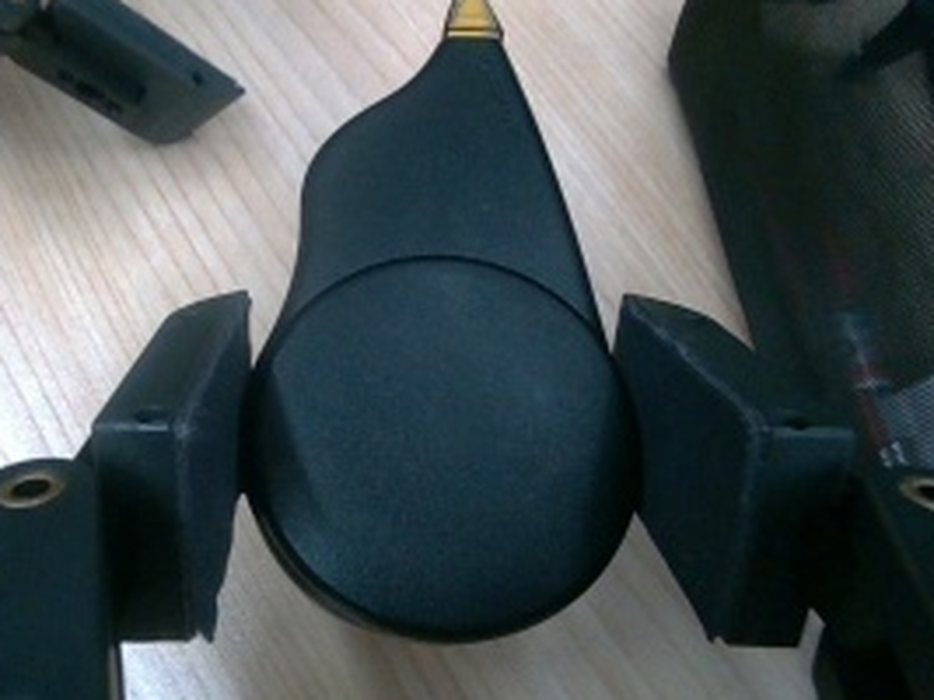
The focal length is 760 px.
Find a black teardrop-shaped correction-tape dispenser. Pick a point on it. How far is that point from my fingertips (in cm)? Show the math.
Where the fingertips would meet: at (415, 365), depth ≈ 11.2 cm
Black teardrop-shaped correction-tape dispenser: at (442, 435), depth ≈ 7.8 cm
Forward = object depth - fingertip depth = 7.8 - 11.2 = -3.4 cm
Right of the fingertips ≈ 0.0 cm
Down from the fingertips ≈ 0.5 cm
Straight-line distance = √(forward² + right² + down²) = √((-3.4)² + 0.0² + 0.5²) = 3.4 cm
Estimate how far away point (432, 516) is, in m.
0.08
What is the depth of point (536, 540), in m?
0.08
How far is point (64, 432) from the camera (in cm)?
14.2
